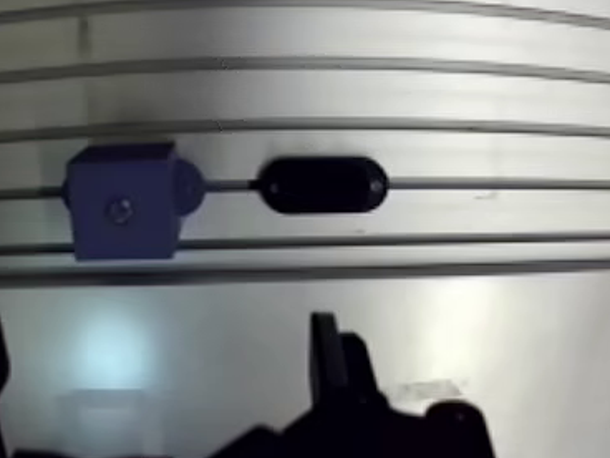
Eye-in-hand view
To be centred horizontally in the shot, must the small metal bolt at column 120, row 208 move to the right or to the left?
=> Right
the spot where the small metal bolt at column 120, row 208 is: what camera-relative move (left/right, up/down, forward/back) gets the black oblong fixture at column 305, row 185 there? Measure in mm. Roughly is fine.
=> Left: 137 mm, then down: 22 mm, then back: 60 mm
Is the black oblong fixture wider than a width of 18 mm? Write 1 for yes and 0 for no.
=> 1
